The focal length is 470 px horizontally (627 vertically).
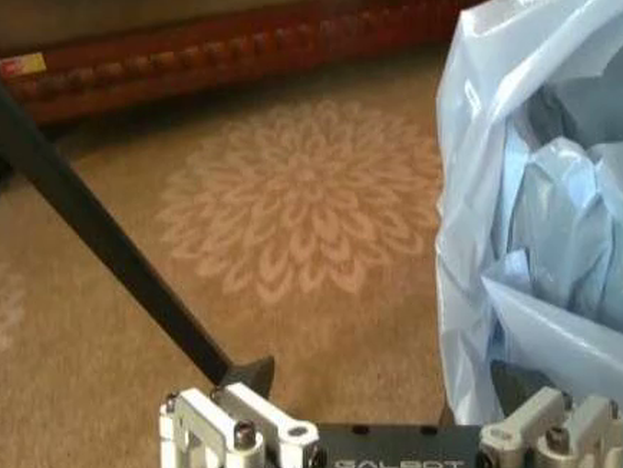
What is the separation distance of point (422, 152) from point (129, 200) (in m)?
0.465

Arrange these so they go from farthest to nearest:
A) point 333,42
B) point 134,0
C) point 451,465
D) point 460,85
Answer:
point 333,42 → point 134,0 → point 460,85 → point 451,465

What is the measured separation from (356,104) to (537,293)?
2.414 ft

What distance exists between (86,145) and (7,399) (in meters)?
0.449

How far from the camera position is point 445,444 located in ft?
0.424

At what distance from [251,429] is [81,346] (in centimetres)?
49.5

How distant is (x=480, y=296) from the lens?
21.8 centimetres

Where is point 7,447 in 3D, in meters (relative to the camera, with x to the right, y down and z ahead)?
(-0.284, 0.150, 0.476)

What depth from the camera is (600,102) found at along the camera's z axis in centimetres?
24.8

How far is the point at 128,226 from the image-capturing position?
0.705m

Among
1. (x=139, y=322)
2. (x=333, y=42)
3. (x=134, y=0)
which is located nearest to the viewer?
(x=139, y=322)

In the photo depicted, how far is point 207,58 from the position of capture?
78.4 cm

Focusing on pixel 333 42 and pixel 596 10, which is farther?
pixel 333 42

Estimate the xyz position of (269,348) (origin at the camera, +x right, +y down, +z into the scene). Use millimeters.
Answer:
(-45, 94, 525)

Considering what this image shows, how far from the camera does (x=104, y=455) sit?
18.04 inches

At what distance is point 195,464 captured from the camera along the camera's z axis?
14.1 cm

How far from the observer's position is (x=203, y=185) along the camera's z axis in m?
0.756

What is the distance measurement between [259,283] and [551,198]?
0.439m

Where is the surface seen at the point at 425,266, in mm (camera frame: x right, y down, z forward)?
(146, 30, 583)

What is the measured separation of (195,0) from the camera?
75.5 cm

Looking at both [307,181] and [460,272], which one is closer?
[460,272]

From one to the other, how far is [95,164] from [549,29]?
77.5cm

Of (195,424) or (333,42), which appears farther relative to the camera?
(333,42)
